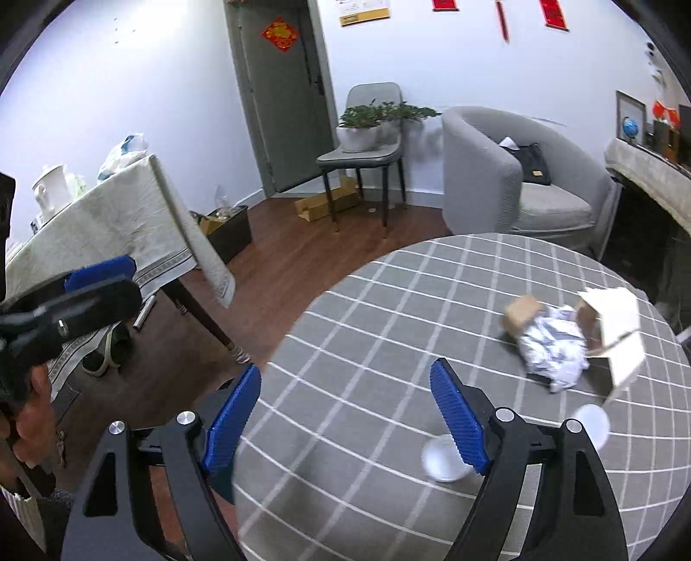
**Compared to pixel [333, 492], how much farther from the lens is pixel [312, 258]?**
1.196 m

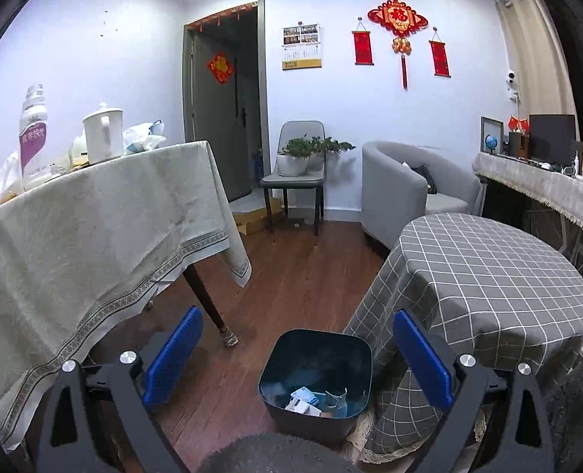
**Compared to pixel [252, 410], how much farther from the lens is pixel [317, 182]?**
0.866 m

